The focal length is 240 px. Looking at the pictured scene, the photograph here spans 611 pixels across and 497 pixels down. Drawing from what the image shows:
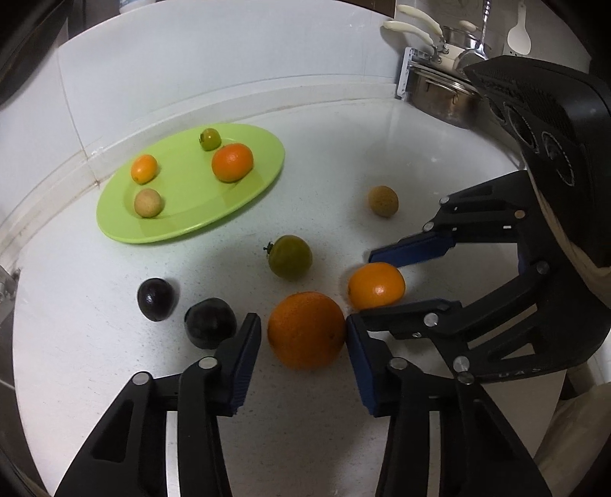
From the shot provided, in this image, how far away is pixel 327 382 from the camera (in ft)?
0.382

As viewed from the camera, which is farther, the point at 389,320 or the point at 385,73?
the point at 385,73

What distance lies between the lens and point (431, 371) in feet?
0.387

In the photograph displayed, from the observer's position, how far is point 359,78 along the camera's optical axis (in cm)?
41.1

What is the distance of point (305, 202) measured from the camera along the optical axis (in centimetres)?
20.3

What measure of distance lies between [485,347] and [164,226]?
215mm

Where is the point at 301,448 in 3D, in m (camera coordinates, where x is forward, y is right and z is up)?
(0.093, -0.001, -0.098)

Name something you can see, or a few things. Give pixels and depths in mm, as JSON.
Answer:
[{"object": "speckled white tabletop", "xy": [115, 363], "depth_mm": 110}, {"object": "glossy green plate", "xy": [244, 199], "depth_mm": 176}]

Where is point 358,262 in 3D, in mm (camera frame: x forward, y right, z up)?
(166, 40, -2)

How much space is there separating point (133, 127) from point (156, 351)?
31.9 centimetres

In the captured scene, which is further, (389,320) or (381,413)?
(389,320)

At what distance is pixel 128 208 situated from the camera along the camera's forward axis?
18.4cm

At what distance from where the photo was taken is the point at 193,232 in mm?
179

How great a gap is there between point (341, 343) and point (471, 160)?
40.0 centimetres

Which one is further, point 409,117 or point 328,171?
point 409,117

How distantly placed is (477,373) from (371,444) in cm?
7.2

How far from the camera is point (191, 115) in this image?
0.279 metres

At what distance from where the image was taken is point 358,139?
29.3 cm
